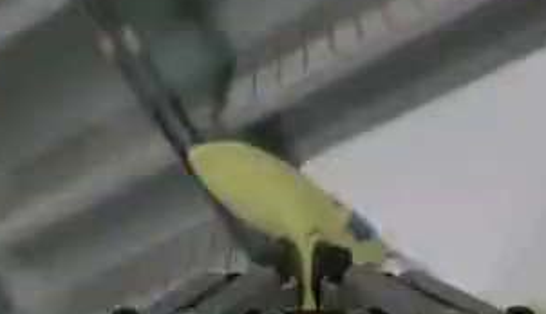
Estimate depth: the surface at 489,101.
60 centimeters

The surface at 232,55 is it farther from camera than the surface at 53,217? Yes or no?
yes

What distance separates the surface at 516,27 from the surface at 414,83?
26 centimeters

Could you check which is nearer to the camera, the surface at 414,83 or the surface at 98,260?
the surface at 414,83

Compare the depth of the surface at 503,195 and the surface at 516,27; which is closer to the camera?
the surface at 503,195

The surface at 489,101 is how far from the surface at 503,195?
15 centimeters

